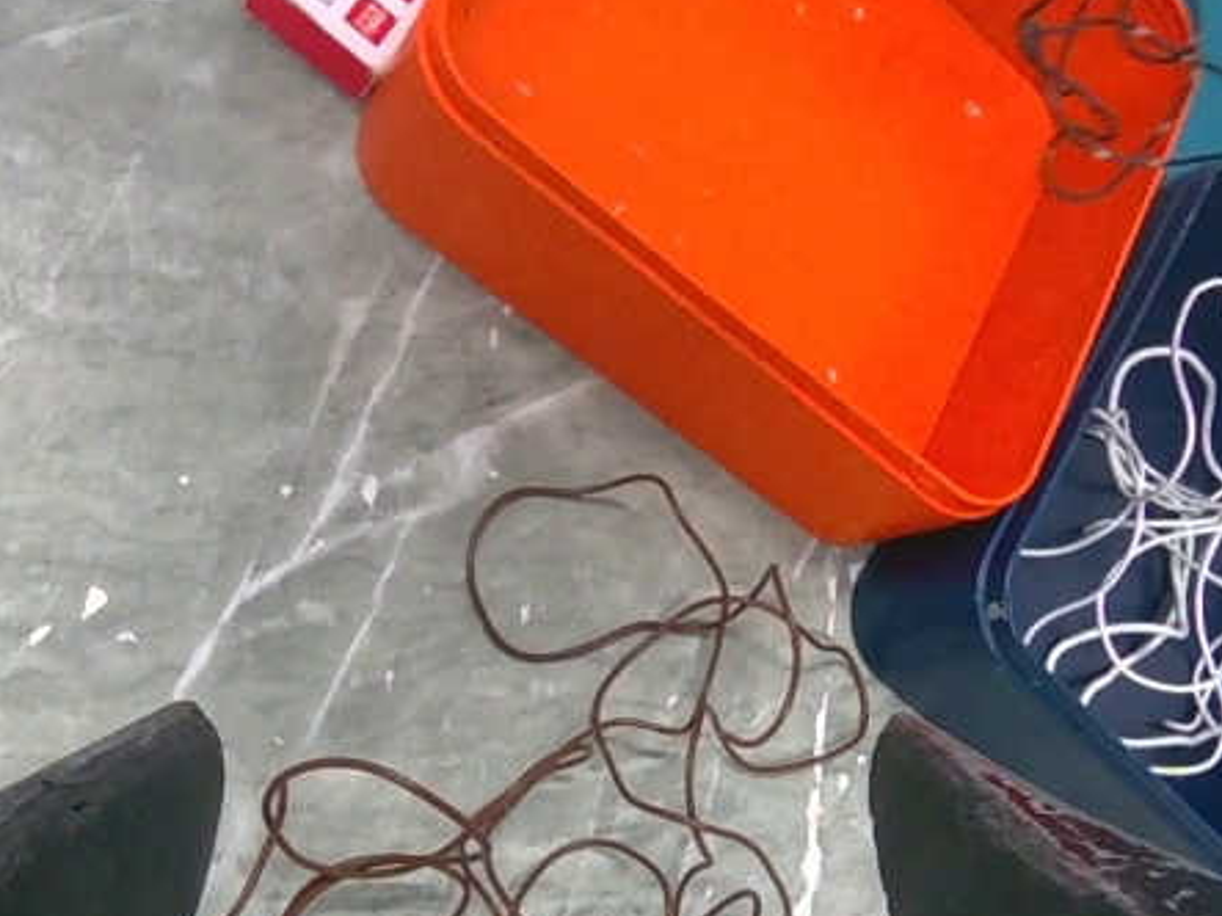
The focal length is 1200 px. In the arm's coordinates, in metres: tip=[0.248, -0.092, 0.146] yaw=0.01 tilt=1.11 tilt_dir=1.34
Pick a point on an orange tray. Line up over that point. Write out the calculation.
Orange tray: pixel (702, 133)
Spot straight below the gripper: (296, 753)
Gap right in the image ≈ 0.102 m
Gap up in the image ≈ 0.176 m
Image right, in the arm's axes = (cos(yaw), sin(yaw)) = (cos(0.01), sin(0.01)) = (1.000, 0.010)
Image up, in the arm's axes = (-sin(yaw), cos(yaw)) = (-0.010, 1.000)
Move = gap right · image right + gap up · image up = 0.102 · (1.000, 0.010) + 0.176 · (-0.010, 1.000) = (0.100, 0.177) m
Goal = tip + move = (0.248, -0.092) + (0.100, 0.177) = (0.348, 0.085) m
Distance to move = √(0.100² + 0.177²) = 0.203 m
Lined up to begin with (within 0.02 m)? 0.203 ≥ 0.02, so no
